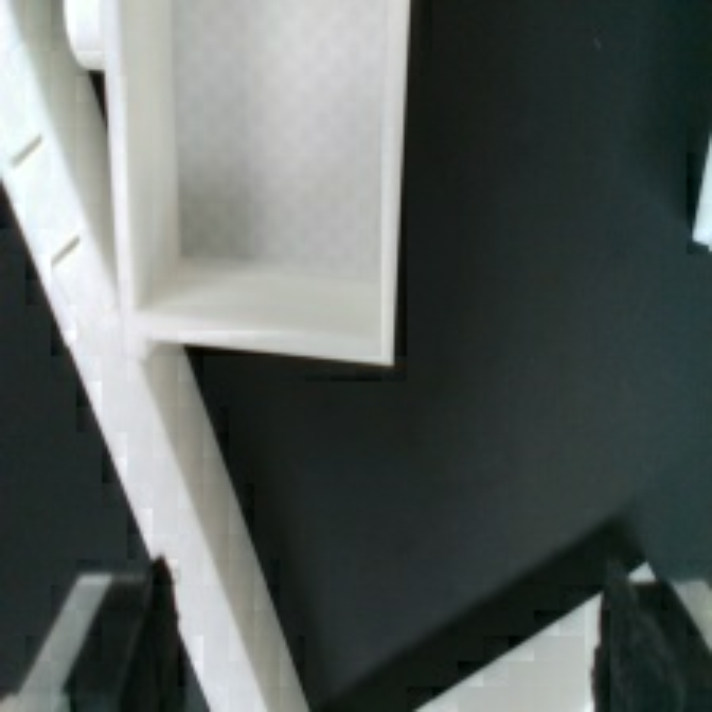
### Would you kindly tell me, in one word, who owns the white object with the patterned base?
Unknown

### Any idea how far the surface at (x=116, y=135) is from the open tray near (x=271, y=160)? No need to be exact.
5 centimetres

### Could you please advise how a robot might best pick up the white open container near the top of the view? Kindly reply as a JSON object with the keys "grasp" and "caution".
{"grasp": "Pinch one of its thin upright walls between the fingers", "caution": "Close gently and avoid bumping the long white piece beside it"}

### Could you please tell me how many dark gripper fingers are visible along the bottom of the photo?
There are two gripper fingers visible.

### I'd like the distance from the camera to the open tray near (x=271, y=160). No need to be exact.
18 centimetres

